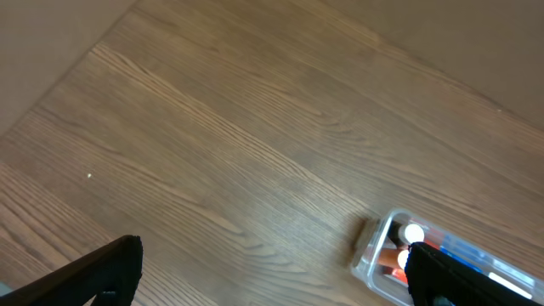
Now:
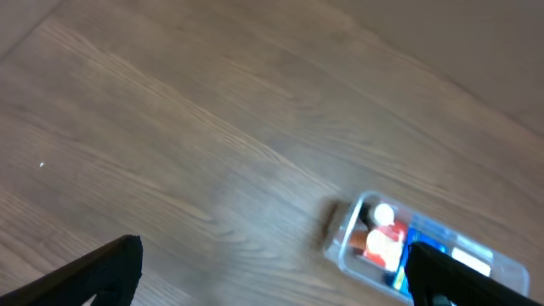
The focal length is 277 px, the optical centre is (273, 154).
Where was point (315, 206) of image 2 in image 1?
[343, 222]
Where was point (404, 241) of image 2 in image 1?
hidden
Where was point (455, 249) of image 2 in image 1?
[491, 273]
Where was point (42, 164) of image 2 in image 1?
[89, 175]
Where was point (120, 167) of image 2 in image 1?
[157, 180]
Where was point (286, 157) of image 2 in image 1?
[313, 173]
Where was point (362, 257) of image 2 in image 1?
[391, 276]
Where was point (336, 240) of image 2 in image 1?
[364, 257]
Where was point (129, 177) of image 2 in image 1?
[165, 189]
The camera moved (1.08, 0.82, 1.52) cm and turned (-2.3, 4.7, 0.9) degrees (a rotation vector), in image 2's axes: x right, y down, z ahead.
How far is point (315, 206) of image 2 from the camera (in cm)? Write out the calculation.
Match in image 1: (343, 222)
Lens distortion: small
With the camera's turn undone = (343, 222) rotated by (2.3, -4.7, -0.9) degrees = (320, 208)
Shift in x = 320 − 315 = 5 px, too small to triangulate
Depth ≈ 51.6 cm
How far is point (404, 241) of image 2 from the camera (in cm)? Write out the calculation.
Match in image 1: hidden, so can't triangulate
Depth ≈ 49.6 cm
